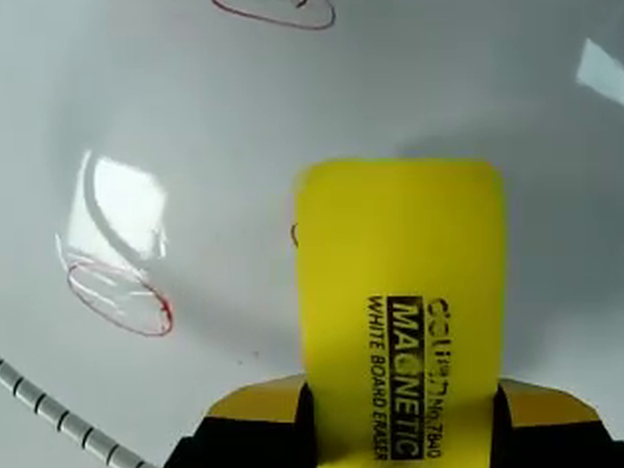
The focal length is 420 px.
Can you tell if the spot at (x=403, y=109) is more than 30 cm away from the camera? No.
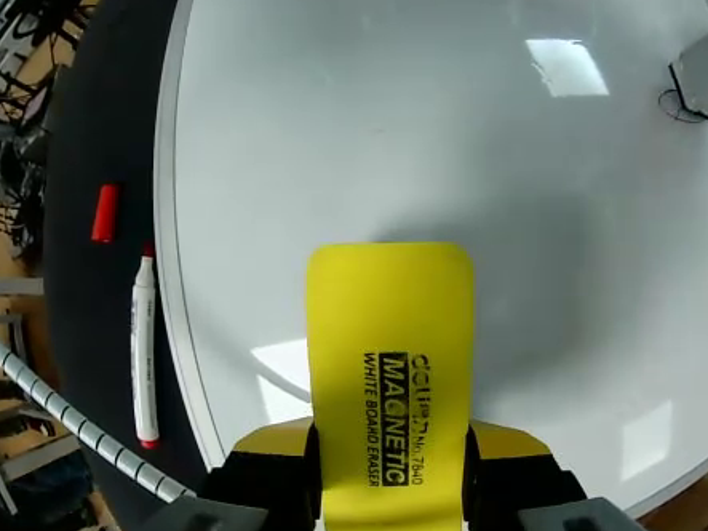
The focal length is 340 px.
Can you tell if the spot at (x=400, y=395) is more than 3 cm away from the camera? Yes.
